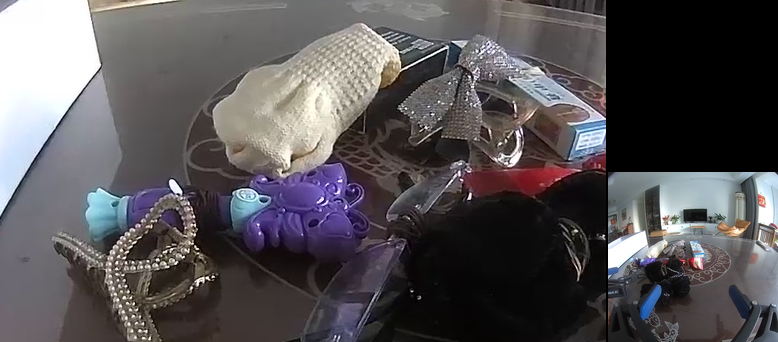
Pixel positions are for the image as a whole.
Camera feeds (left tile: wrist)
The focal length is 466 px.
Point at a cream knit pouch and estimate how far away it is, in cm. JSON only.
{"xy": [307, 100], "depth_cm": 21.5}
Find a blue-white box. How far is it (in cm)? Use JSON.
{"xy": [570, 122], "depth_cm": 23.9}
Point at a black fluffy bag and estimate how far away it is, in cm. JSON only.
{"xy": [503, 266], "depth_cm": 14.6}
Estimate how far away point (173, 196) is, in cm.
17.3
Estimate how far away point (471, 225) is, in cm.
15.8
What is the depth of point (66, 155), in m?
0.267
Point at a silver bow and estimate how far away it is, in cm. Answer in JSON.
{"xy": [461, 92], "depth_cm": 22.2}
